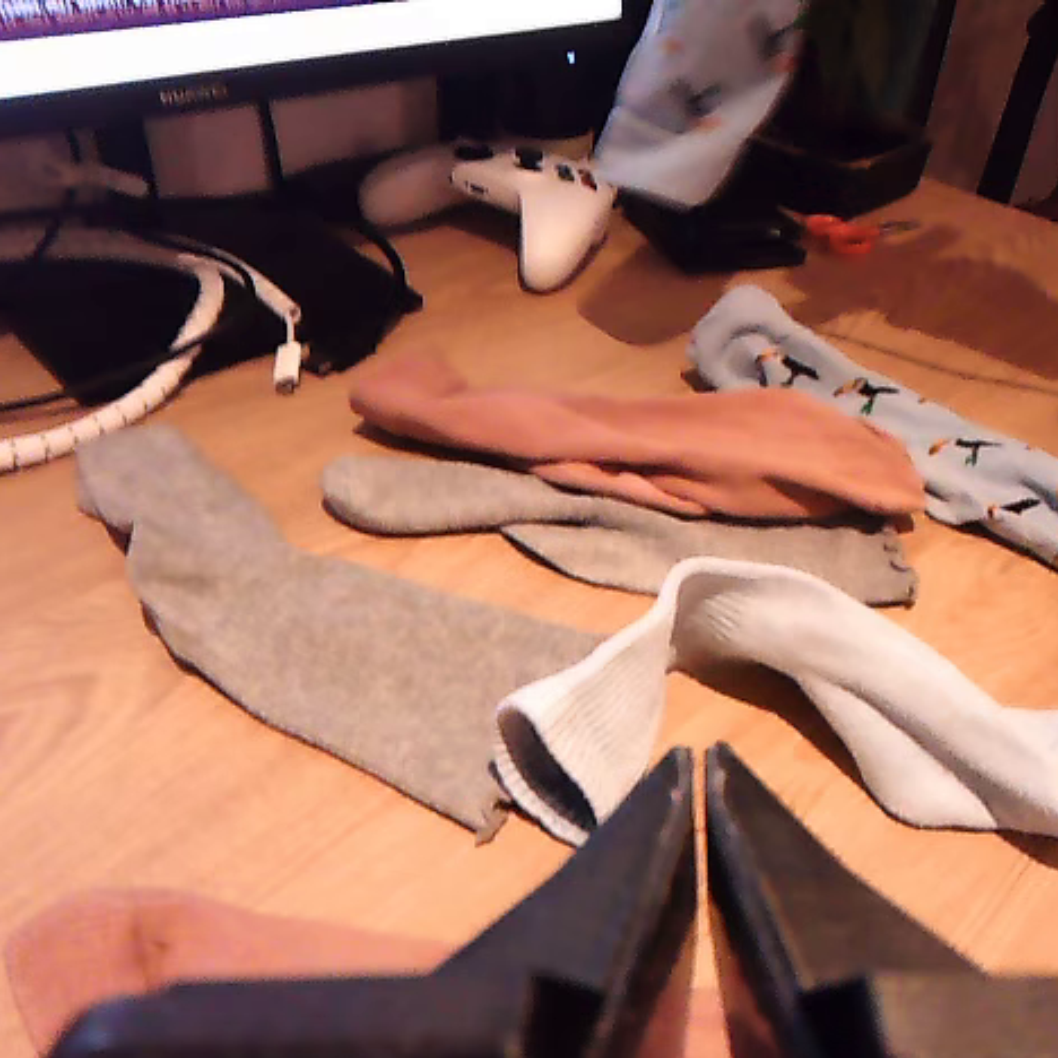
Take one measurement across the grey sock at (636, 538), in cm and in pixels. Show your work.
Actual size ≈ 23.8 cm
Edge pixels: (325, 495), (914, 578)
Size in pixels = √((914 - 325)² + (578 - 495)²) = 595 px
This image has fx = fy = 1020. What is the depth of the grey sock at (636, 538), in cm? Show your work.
Depth = focal length · actual size / size in pixels = 1020 · 23.8 / 595 = 40.8 cm
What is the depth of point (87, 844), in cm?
29.5
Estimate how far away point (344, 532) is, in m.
0.412
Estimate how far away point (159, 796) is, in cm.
31.0
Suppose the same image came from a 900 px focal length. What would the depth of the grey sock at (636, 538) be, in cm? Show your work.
Depth = focal length · actual size / size in pixels = 900 · 23.8 / 595 = 36.0 cm
